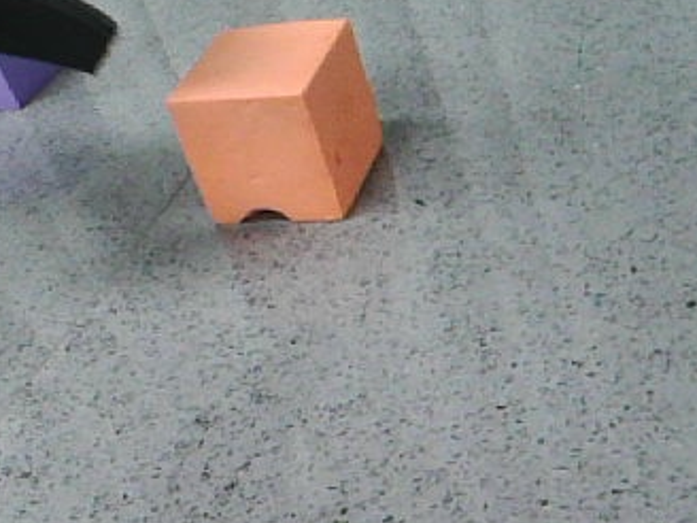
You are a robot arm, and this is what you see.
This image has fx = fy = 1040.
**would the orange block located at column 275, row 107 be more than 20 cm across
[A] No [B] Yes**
A

